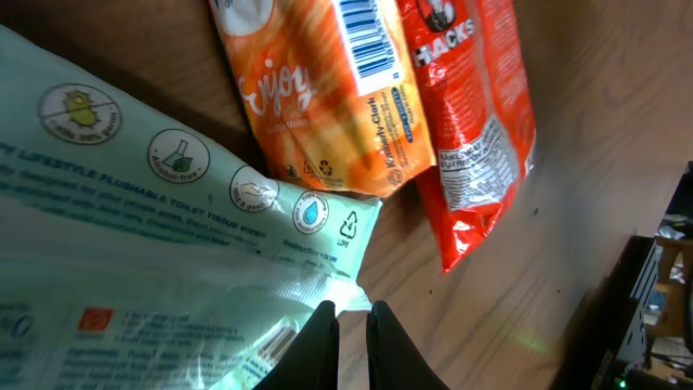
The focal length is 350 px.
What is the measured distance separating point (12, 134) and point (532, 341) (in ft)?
1.029

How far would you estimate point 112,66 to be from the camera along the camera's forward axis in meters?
0.093

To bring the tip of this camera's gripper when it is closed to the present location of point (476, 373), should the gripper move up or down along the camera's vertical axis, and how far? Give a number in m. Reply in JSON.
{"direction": "down", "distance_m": 0.079}

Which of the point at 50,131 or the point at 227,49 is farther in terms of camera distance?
the point at 227,49

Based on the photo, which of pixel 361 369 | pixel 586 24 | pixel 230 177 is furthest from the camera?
pixel 586 24

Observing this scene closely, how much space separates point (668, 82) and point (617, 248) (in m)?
0.270

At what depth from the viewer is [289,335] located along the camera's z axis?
113mm

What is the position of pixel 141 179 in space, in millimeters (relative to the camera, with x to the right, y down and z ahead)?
(-50, -4, 84)

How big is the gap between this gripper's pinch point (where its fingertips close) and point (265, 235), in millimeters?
34

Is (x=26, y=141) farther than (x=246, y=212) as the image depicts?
No

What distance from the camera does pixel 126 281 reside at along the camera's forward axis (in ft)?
0.283

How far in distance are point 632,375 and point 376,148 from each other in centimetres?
35.6

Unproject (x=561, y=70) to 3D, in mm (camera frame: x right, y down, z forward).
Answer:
(161, -94, 264)

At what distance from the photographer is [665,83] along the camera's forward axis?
1.528ft

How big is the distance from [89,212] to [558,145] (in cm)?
29.5

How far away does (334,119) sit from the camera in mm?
88

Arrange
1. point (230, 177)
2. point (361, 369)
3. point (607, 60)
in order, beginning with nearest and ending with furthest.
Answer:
point (230, 177) < point (361, 369) < point (607, 60)

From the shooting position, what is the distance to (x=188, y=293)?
3.78 inches

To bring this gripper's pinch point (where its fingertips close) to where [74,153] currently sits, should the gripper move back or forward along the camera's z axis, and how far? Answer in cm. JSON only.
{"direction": "back", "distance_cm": 2.1}

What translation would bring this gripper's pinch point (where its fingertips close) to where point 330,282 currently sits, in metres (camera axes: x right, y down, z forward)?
(-0.006, -0.003, 0.029)

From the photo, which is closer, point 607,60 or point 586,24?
point 586,24

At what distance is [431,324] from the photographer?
18.8 centimetres

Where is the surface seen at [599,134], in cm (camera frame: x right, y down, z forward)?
(23.4, -5.6, 32.5)

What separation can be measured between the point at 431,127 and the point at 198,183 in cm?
8.0

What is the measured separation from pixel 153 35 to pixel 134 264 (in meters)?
0.064

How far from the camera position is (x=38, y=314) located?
74 mm

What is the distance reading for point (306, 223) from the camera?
0.366 feet
